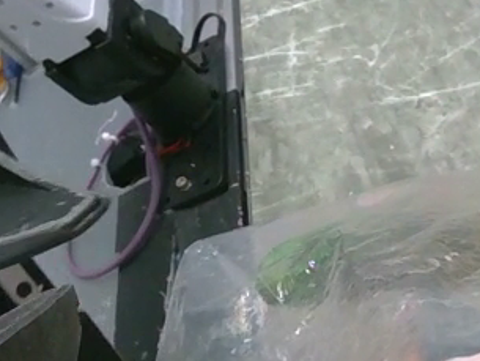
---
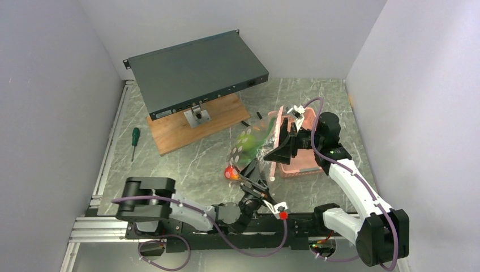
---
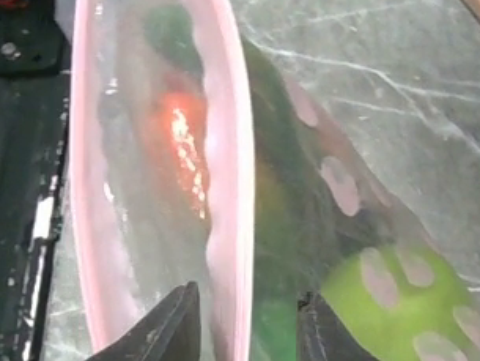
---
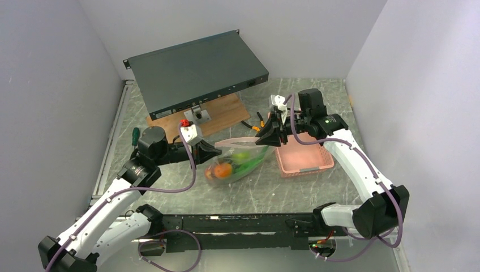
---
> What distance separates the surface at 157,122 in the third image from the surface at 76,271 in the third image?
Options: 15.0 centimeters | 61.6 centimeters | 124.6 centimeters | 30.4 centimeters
30.4 centimeters
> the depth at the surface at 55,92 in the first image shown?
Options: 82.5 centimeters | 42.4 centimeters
82.5 centimeters
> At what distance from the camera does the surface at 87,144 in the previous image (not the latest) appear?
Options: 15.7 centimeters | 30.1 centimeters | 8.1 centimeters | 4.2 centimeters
15.7 centimeters
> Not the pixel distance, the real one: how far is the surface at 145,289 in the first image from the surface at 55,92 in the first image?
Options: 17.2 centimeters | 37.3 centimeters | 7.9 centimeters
37.3 centimeters
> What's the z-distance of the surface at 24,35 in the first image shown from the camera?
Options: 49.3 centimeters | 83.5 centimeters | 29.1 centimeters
49.3 centimeters
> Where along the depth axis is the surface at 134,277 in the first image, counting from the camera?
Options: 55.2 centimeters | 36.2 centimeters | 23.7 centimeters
55.2 centimeters
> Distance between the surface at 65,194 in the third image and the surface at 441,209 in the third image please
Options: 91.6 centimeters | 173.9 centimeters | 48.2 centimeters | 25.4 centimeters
25.4 centimeters
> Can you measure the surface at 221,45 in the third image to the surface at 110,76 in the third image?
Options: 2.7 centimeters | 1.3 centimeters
2.7 centimeters
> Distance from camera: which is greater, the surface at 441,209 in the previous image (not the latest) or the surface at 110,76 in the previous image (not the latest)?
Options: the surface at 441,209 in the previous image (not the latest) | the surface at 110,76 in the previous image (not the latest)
the surface at 441,209 in the previous image (not the latest)
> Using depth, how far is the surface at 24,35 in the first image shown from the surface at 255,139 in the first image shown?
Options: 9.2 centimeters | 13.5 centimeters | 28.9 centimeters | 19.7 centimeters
19.7 centimeters
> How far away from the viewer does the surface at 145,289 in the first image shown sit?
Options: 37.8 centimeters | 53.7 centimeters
53.7 centimeters
